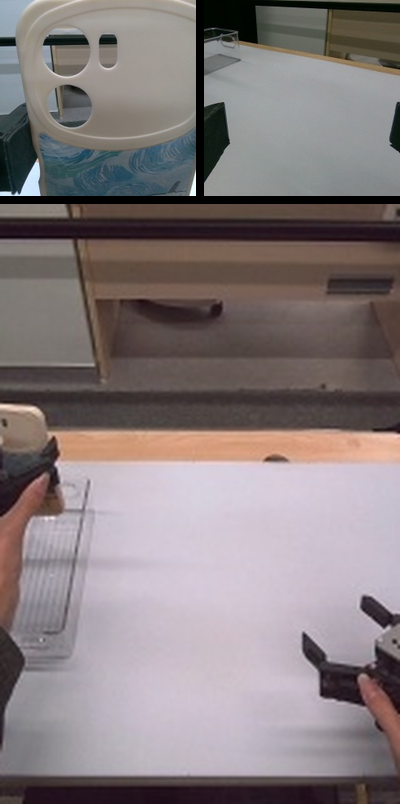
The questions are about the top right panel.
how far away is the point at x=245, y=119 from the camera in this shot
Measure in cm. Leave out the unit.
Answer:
25.7
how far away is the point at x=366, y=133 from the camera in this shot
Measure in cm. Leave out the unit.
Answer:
23.8
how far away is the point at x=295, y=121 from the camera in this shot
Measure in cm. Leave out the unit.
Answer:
25.6
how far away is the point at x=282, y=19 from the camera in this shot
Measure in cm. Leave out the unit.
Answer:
161.4
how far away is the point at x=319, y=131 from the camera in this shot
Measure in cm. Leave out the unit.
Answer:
23.9
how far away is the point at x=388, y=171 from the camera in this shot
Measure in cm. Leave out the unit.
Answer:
18.9
